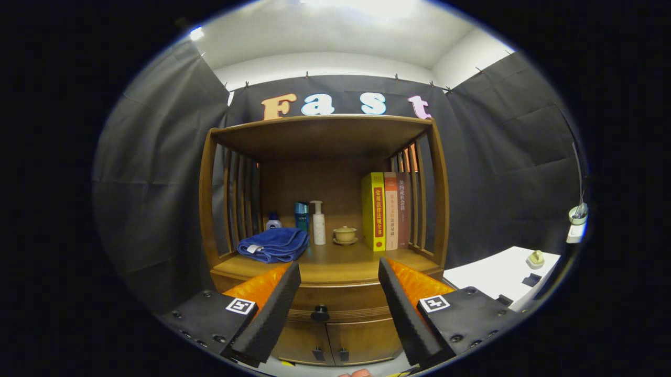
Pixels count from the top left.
Input: Tell me: the countertop at [343, 264] or the white pump bottle at [318, 222], which is nearer the camera?
Output: countertop
Input: What's the as-the-crow-flies distance from the saucer at [345, 243] to the white pump bottle at [318, 222]? Give it in mm. Number only.
Output: 129
Input: From the camera, how far is pixel [378, 102]? Give it in mm. Number only.
Output: 1191
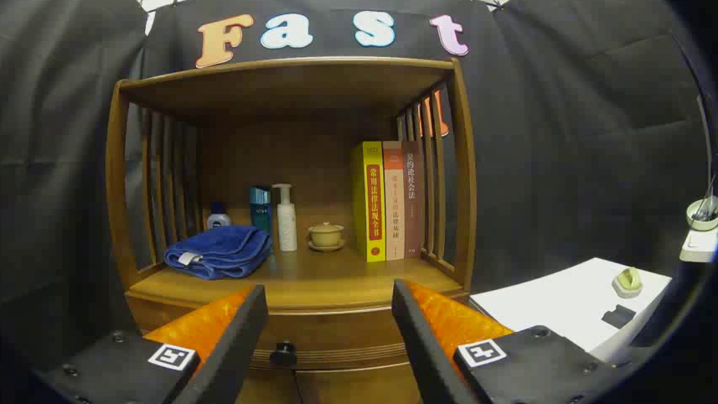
Input: Tell me: the folded blue towel at [219, 251] or the small black knob at [283, 353], which is nearer the camera?
Output: small black knob
Input: What's the as-the-crow-flies distance from the small black knob at [283, 353] to pixel [157, 2]? Give it in mm. Number only.
Output: 2174
Input: From the camera, how far is the countertop at [323, 277]? Give it in mm. Number only.
Output: 474
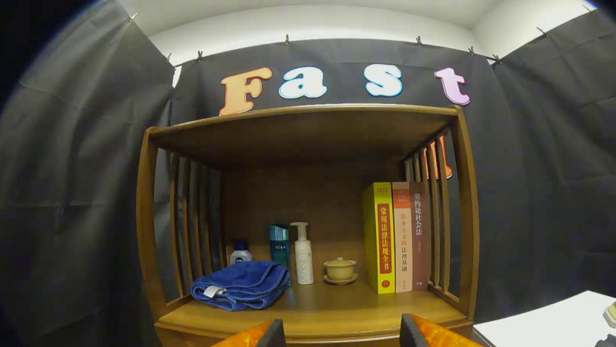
Input: Tell me: the folded blue towel at [241, 285] or the white pump bottle at [303, 252], which is nearer the camera?
Output: folded blue towel
Input: What's the as-the-crow-flies distance from the white pump bottle at [303, 252] to the folded blue towel at [241, 285]? Give it in mm. Number only.
Output: 219
Input: From the camera, how far is the saucer at [341, 281]? Give it in mm. Number only.
Output: 556
